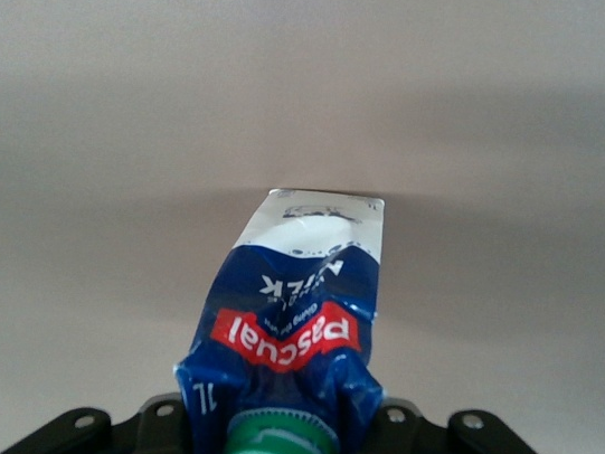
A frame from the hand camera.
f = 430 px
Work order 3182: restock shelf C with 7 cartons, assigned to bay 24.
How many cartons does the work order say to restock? 7 cartons
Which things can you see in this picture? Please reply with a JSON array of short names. ["Pascual carton", "black gripper", "plain pale surface"]
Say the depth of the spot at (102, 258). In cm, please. 32.3
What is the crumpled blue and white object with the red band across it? It is a one-litre Pascual carton, seemingly of milk.
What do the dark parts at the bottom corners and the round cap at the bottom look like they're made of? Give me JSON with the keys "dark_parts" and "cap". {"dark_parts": "black plastic or metal", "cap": "plastic"}
